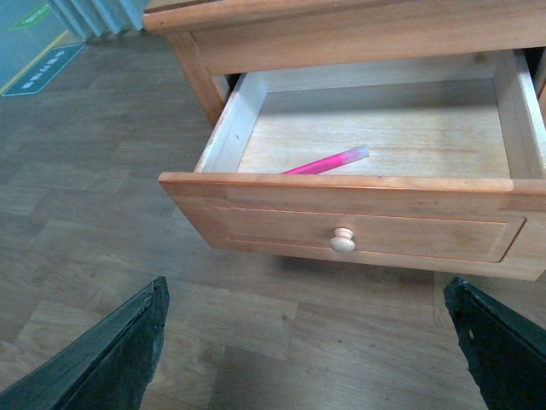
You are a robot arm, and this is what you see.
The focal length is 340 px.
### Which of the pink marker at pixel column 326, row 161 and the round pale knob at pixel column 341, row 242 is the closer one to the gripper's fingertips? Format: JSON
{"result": "round pale knob"}

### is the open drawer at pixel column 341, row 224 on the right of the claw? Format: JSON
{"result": true}

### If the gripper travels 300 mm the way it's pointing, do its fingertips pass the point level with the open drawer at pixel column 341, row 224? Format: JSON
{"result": true}

